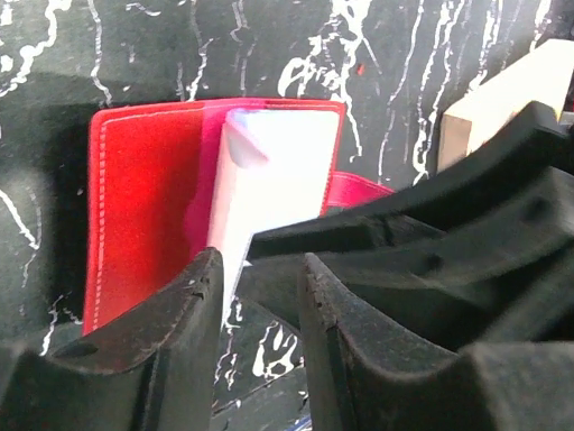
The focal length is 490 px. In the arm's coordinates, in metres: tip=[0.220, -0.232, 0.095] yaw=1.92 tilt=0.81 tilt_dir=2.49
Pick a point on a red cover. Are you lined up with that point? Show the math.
Red cover: pixel (154, 141)
Where the gripper would land if it went straight down: (142, 181)
Offset right in the picture ≈ 0.007 m
Offset up in the picture ≈ 0.014 m
Picture right, in the arm's axes = (cos(yaw), sin(yaw)) = (cos(1.92), sin(1.92)) = (-0.342, 0.940)
Picture up, in the arm's axes = (-sin(yaw), cos(yaw)) = (-0.940, -0.342)
Move = offset right × picture right + offset up × picture up = 0.007 × (-0.342, 0.940) + 0.014 × (-0.940, -0.342) = (-0.016, 0.002) m
Goal = tip + move = (0.220, -0.232) + (-0.016, 0.002) = (0.204, -0.230) m
Distance to move = √((-0.016)² + 0.002²) = 0.016 m
Lined up (within 0.02 m)? 0.016 < 0.02, so yes
